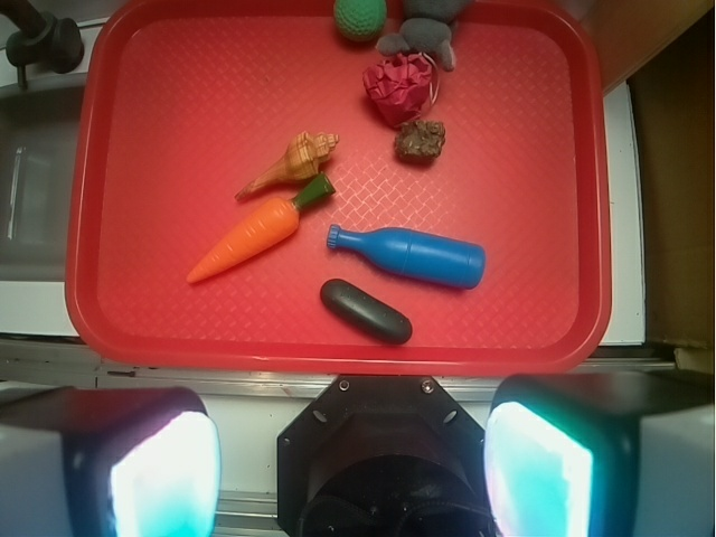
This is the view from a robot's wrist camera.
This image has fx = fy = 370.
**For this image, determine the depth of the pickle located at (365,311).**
256 mm

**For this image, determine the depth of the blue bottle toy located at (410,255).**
253 mm

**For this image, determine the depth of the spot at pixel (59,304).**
284 mm

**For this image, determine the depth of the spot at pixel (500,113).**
284 mm

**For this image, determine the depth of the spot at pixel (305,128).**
285 mm

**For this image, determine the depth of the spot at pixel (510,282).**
274 mm

